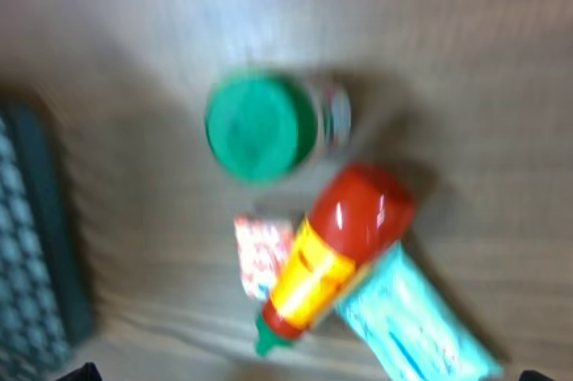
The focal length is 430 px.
The length of the green-lidded jar at pixel x=277, y=124 is what? I need it in cm. Answer in JSON.

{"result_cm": 9.6}

How wide is the green-lidded jar at pixel x=277, y=124 from the gripper's point of view? I need it in cm. Answer in JSON.

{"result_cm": 5.9}

I want the one farther from the camera, the shiny teal package at pixel x=435, y=359 or the green-lidded jar at pixel x=277, y=124. Answer in JSON.

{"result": "shiny teal package"}

Roughly how far is the shiny teal package at pixel x=435, y=359 from the green-lidded jar at pixel x=277, y=124 in the actual scene? I need it in cm. Answer in JSON.

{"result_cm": 20.1}

